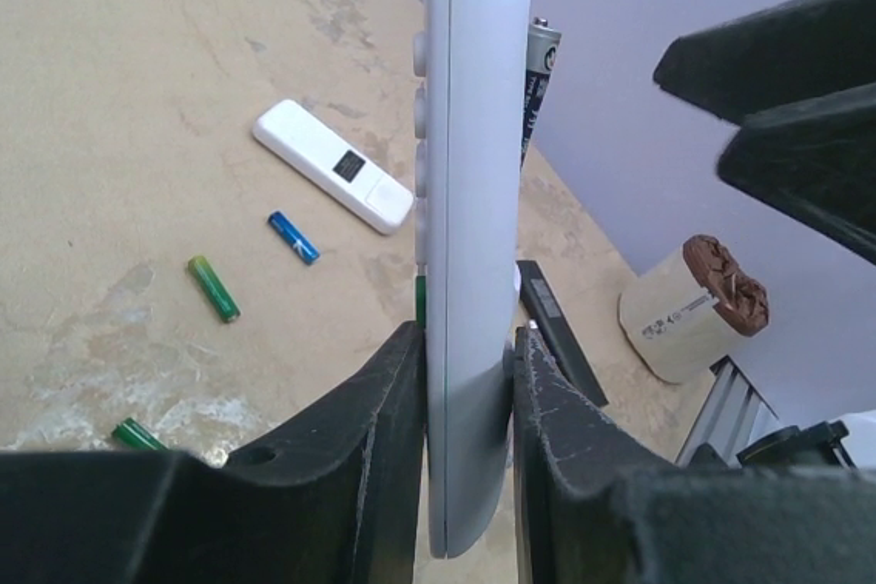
> From the camera's view, the space between the remote control and the green battery at 215,287 lies on which side of the remote control, left or right?
left
> Treated as a south-up map, would the wider white remote lie to the north of the remote control?
no
> If you read the image row by row starting at the top edge, which of the remote control or the wider white remote comes up first?
the wider white remote
> If the blue battery at 292,238 were nudged slightly to the right from the camera's view, would the blue battery at 292,238 and the remote control end up closer together or further apart?
closer together
> In a re-render with exponential distance fog, which would show stronger contrast, the remote control or the green battery at 215,287?
the remote control
